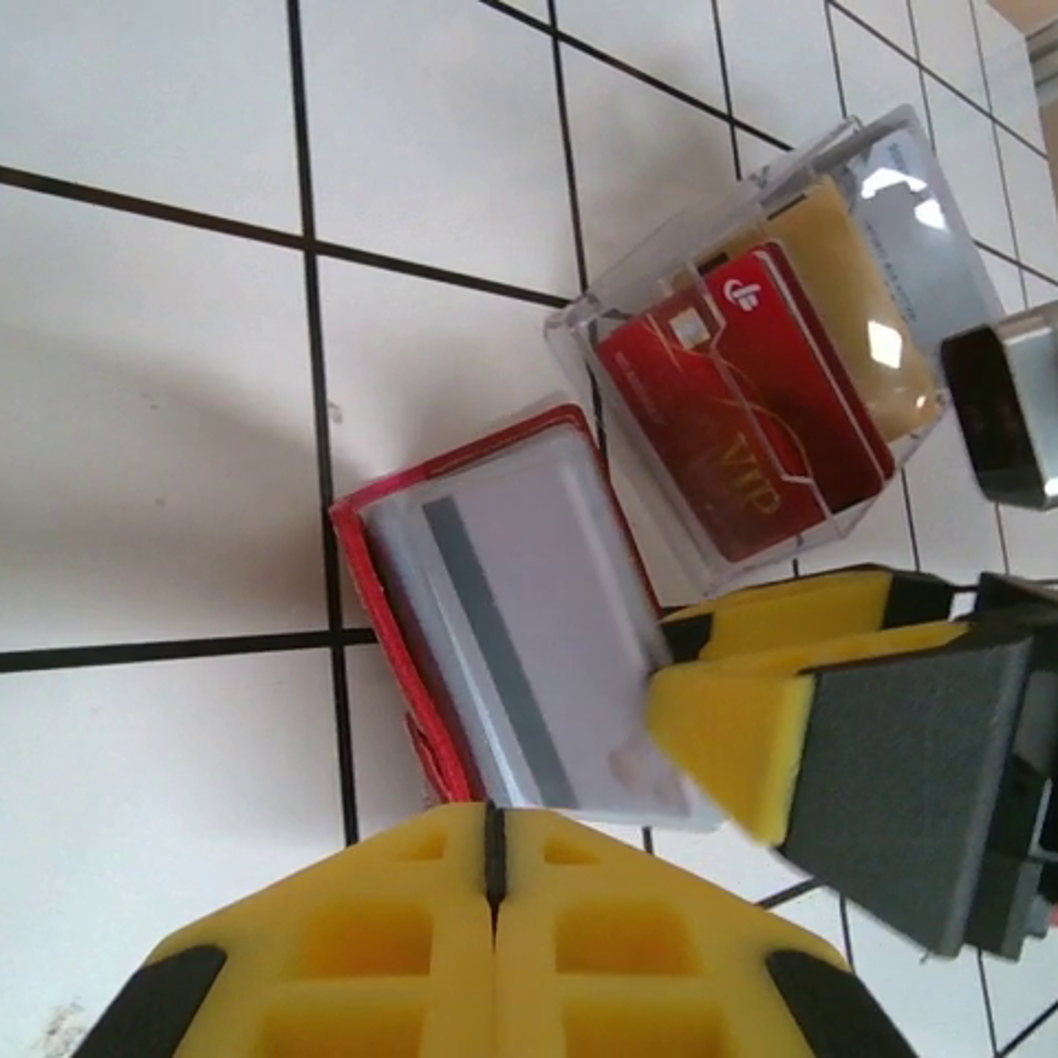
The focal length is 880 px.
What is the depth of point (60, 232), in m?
0.184
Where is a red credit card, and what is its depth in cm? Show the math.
Position in the image: (735, 384)
Edge pixels: (684, 292), (810, 528)
Size in pixels = sqrt((810 - 684)^2 + (528 - 292)^2) = 268 px
Actual size ≈ 8.5 cm
Depth = focal length * actual size / size in pixels = 880 * 8.5 / 268 = 27.9 cm
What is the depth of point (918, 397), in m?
0.291
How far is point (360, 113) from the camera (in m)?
0.239
